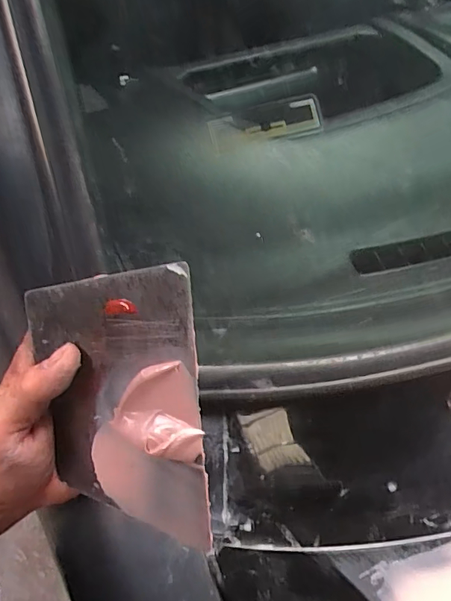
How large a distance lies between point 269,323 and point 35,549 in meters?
1.28

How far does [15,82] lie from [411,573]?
396 millimetres

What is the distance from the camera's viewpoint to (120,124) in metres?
0.39

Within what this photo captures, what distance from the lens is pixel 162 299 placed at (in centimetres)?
20.8

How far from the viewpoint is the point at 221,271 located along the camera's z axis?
1.079ft

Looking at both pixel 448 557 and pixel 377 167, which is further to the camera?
pixel 377 167

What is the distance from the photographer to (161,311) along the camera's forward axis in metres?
0.21

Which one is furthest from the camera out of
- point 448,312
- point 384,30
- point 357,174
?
point 384,30

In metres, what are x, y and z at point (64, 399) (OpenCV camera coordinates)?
(-0.085, 0.052, 0.247)

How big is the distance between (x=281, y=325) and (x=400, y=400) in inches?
3.84

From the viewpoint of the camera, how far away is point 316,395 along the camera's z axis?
31.6 centimetres

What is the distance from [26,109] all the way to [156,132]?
4.78 inches

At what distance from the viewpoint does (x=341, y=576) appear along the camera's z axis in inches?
10.66

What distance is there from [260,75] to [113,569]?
1.872 ft

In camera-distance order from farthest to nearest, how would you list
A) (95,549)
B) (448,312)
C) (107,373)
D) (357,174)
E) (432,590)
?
(357,174)
(448,312)
(95,549)
(432,590)
(107,373)

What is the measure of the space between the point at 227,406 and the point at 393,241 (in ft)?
0.66

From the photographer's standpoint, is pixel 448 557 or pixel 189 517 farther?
pixel 448 557

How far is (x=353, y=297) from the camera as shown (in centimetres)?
35.9

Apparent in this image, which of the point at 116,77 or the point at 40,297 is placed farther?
the point at 116,77

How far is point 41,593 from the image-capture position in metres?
1.23

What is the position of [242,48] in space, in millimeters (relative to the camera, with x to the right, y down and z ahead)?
(19, -285, 526)

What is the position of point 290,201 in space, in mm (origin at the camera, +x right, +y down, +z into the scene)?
(52, -80, 379)

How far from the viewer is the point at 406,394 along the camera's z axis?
0.33m
